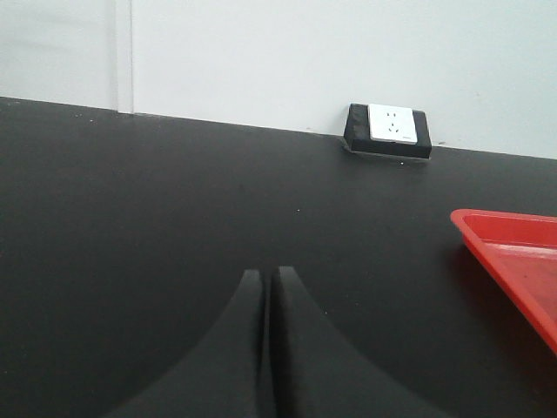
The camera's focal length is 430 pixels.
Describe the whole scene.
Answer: A wide black surface runs back to a plain white wall, with a white-faced power outlet in a black housing near the back. Part of a red tray enters from the right edge. Two dark gripper fingers reach in from the bottom, and the surface between them and the wall is mostly empty.
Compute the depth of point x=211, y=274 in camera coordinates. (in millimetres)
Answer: 408 millimetres.
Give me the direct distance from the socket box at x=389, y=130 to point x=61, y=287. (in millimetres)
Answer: 624 millimetres.
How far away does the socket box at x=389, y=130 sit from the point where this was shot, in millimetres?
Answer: 804 millimetres.
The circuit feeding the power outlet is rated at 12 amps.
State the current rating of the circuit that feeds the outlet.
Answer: 12 amps
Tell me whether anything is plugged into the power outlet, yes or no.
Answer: No, nothing is plugged in.
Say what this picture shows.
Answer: A black surface with a power outlet in a black box near a white wall, part of a red tray at the right, and dark gripper fingers at the bottom.
